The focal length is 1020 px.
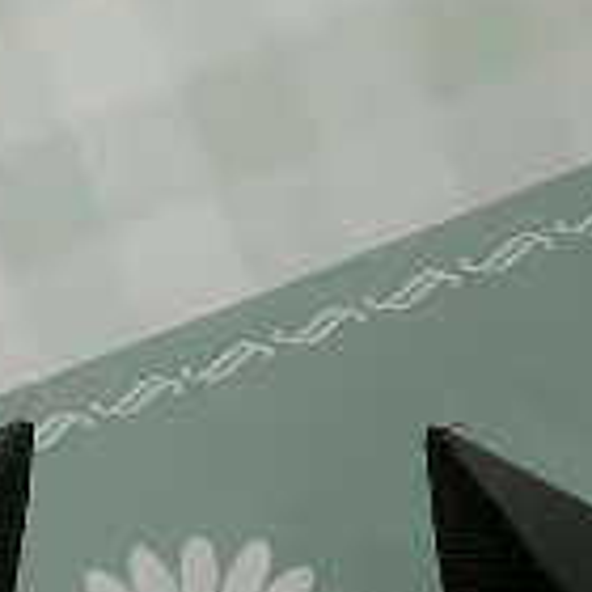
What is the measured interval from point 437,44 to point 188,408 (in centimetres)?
14.9

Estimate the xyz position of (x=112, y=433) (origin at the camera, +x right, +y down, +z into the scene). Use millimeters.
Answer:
(-65, 48, 354)

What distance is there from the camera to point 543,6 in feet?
1.112

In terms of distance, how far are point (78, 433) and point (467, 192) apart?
0.158 metres

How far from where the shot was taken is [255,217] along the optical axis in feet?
1.131

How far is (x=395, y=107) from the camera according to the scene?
34.1 centimetres

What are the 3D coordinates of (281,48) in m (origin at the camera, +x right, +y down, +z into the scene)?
(-0.005, -0.082, 0.336)

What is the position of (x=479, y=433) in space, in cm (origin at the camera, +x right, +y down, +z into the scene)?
(6.4, 4.8, 36.0)

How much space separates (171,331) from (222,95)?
8.2 cm

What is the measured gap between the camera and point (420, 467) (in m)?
0.361

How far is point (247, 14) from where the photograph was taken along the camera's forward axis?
33.4cm

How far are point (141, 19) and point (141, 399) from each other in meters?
0.129

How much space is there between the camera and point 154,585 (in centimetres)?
36.4

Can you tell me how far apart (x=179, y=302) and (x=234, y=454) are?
0.189 feet

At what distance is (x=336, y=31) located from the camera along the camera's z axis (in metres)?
0.337

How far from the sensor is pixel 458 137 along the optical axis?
34.4cm

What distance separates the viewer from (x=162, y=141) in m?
0.339

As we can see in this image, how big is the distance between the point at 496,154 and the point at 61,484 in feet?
0.622
